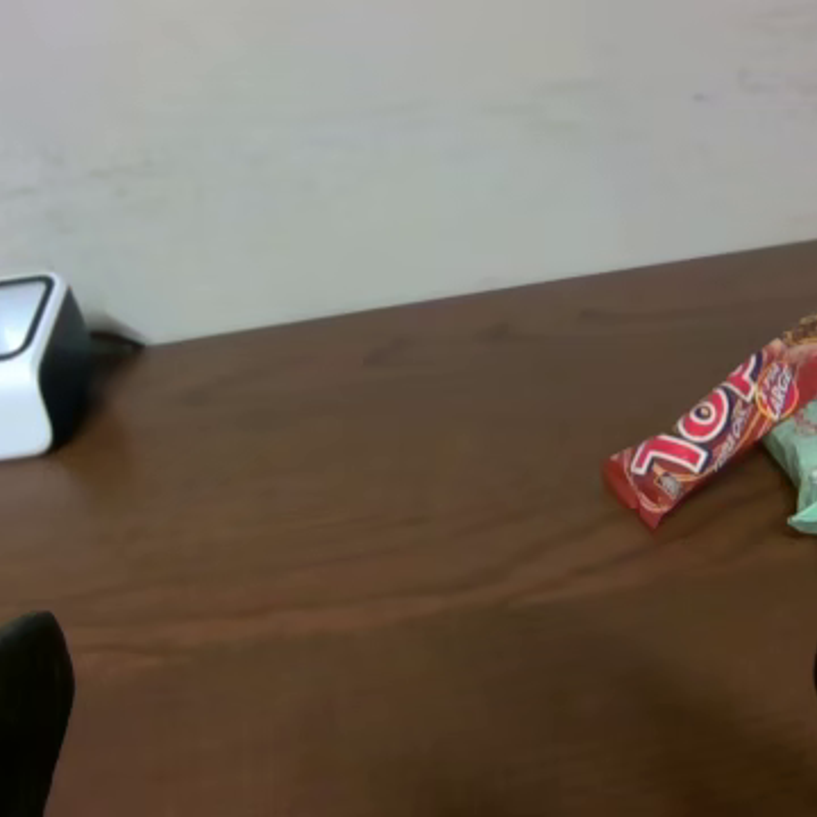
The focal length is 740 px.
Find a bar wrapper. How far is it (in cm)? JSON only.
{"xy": [654, 473], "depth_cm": 33.7}
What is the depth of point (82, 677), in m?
0.316
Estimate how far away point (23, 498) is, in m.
0.438
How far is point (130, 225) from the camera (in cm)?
55.3
